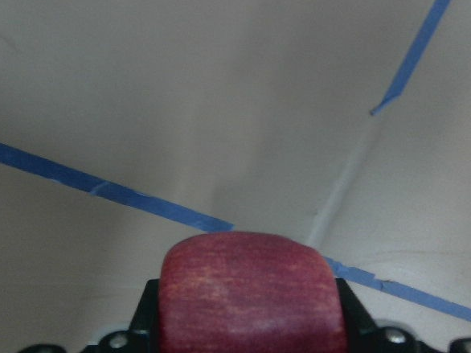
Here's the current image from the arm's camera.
Aligning the claw with the red blocky apple at <239, 292> in the gripper frame takes 4 mm left and 16 mm up.
The camera sees the red blocky apple at <239, 292> at a depth of 129 mm.
